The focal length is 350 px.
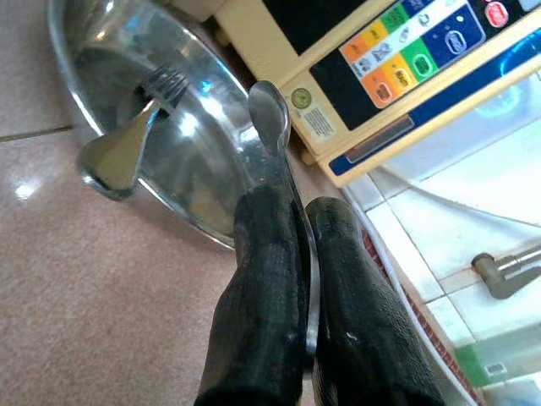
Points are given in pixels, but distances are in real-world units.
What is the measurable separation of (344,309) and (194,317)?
0.096 meters

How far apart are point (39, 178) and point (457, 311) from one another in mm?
625

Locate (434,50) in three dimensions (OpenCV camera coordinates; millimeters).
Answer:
(141, -131, 290)

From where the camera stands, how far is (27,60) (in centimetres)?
13.9

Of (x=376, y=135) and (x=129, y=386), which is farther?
(x=376, y=135)

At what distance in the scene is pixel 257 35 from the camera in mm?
311

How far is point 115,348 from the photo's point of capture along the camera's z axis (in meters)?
0.108

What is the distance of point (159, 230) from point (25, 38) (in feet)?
0.325

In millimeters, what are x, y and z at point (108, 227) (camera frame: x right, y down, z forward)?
(-61, 10, 128)

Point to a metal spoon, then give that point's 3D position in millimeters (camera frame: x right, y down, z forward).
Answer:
(269,114), at (-1, -32, 124)

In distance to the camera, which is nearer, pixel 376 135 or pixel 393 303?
pixel 393 303

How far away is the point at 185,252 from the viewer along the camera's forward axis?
0.505 ft

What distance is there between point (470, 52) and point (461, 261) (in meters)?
0.353

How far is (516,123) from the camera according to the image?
1.472ft

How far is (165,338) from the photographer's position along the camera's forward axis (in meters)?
0.124

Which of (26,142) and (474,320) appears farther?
(474,320)

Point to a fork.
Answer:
[128, 139]

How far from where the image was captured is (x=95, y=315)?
10.8 centimetres

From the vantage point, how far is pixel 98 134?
0.133 m
